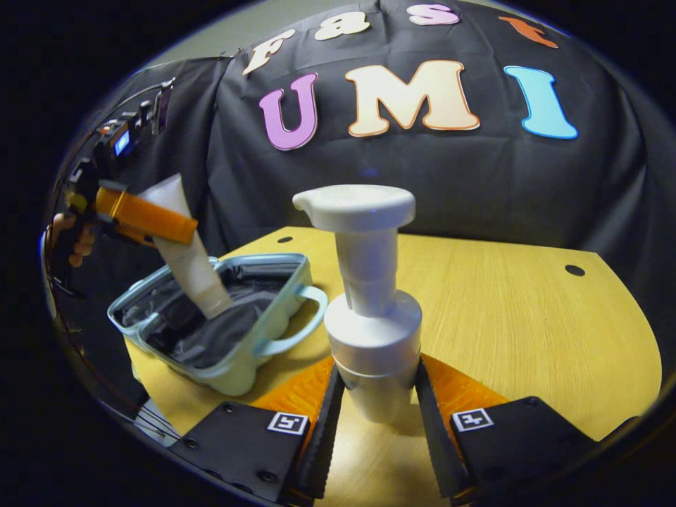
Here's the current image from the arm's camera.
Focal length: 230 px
Query: Say the depth of the pump bottle @ 368,310.
A: 8.4cm
B: 17.4cm
Result: A: 8.4cm
Query: If you stretched a string from the spot at pixel 377,397 straight to the pump bottle @ 368,310, how long would it be?
A: 28.8cm
B: 7.0cm
C: 3.5cm
D: 14.2cm
Result: B: 7.0cm
Query: What is the distance between the camera and the spot at pixel 343,165?
A: 67.2cm
B: 114.0cm
Result: A: 67.2cm
Query: I wonder if the spot at pixel 196,211 is further away from the camera than the spot at pixel 251,401.
A: No
B: Yes
Result: B: Yes
Query: Which of the spot at pixel 377,397 and the spot at pixel 458,208 is the camera farther from?
A: the spot at pixel 458,208
B: the spot at pixel 377,397
Result: A: the spot at pixel 458,208
Query: How far from the camera would you say the spot at pixel 274,101 is?
A: 68.0cm
B: 31.2cm
C: 14.4cm
D: 6.6cm
Result: A: 68.0cm
Query: Give me the depth of the spot at pixel 515,332.
A: 24.0cm
B: 38.1cm
C: 15.2cm
D: 60.4cm
Result: A: 24.0cm
Query: If you measured straight from the spot at pixel 458,208 to the spot at pixel 251,401 with a ruler, what would you get?
A: 41.3cm
B: 68.1cm
C: 185.0cm
D: 112.2cm
Result: B: 68.1cm
